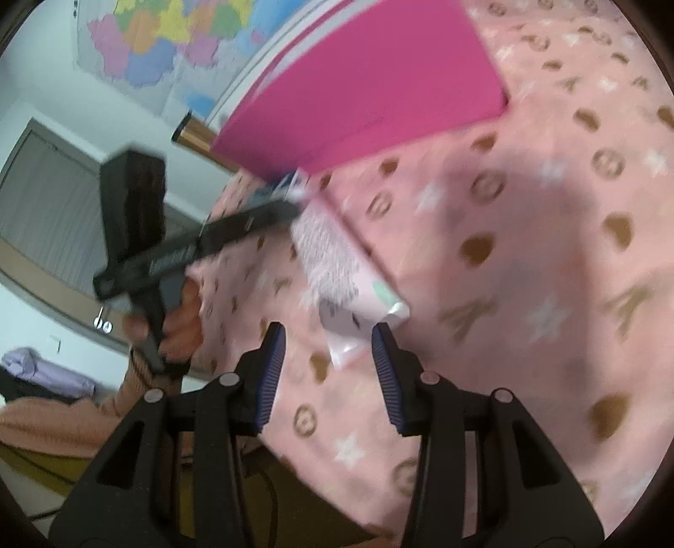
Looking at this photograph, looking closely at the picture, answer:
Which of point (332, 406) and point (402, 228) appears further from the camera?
point (402, 228)

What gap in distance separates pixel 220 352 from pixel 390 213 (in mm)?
236

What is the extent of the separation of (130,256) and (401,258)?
19.2cm

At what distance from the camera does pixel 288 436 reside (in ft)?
0.50

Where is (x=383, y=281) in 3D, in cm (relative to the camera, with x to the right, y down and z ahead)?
(3.2, 1.0, 14.3)

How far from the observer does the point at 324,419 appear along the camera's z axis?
14.0cm

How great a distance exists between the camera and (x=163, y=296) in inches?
7.42

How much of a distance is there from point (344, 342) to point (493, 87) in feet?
0.60

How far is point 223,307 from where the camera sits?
0.31 m

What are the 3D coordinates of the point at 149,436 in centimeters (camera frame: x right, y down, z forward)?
(-4.9, 4.7, 4.6)

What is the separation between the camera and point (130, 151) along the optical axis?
136mm

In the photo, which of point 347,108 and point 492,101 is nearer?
point 492,101

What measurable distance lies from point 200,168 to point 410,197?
1.03 m

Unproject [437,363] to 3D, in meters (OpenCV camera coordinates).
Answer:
(0.053, 0.047, 0.110)

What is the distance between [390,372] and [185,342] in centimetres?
19.5

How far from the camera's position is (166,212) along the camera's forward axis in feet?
4.29

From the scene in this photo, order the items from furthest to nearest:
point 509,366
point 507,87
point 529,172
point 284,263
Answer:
1. point 284,263
2. point 507,87
3. point 529,172
4. point 509,366

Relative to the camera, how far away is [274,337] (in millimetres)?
103

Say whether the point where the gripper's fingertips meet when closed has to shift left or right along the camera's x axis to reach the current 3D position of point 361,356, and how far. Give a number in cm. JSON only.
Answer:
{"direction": "right", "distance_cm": 1.9}

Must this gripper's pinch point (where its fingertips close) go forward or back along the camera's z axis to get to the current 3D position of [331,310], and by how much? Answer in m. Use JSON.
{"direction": "forward", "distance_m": 0.033}

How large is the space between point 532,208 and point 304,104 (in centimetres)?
17.1

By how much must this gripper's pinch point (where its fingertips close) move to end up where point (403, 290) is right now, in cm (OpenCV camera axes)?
(4.2, -2.2, 1.3)

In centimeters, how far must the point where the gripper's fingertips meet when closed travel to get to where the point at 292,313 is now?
8.2

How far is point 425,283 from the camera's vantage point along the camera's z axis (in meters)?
0.13

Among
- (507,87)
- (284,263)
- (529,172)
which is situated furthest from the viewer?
(284,263)

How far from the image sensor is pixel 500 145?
0.411ft

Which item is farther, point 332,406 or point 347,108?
point 347,108
